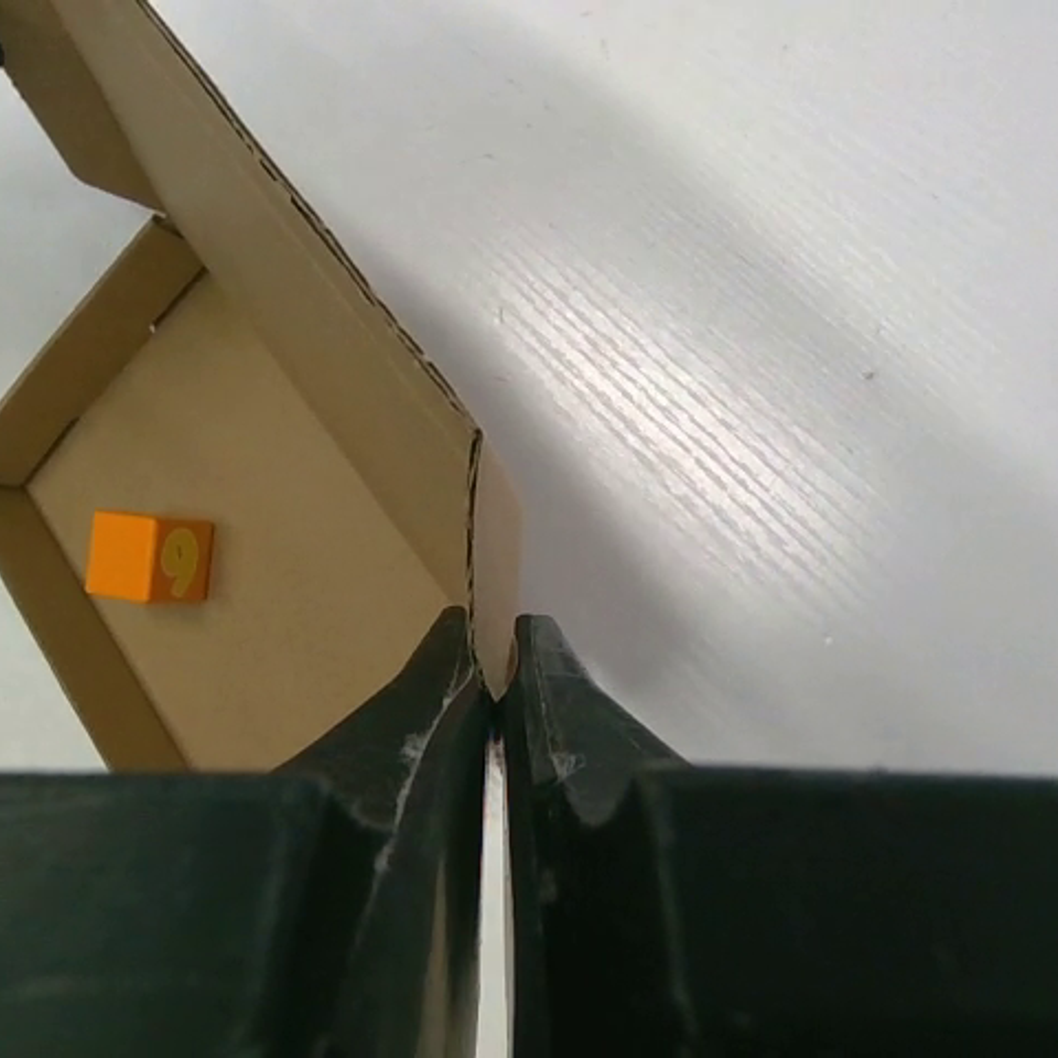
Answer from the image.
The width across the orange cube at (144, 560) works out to 0.028m.
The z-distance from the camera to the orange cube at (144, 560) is 0.284m.
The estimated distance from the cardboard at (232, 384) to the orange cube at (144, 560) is 0.070m.
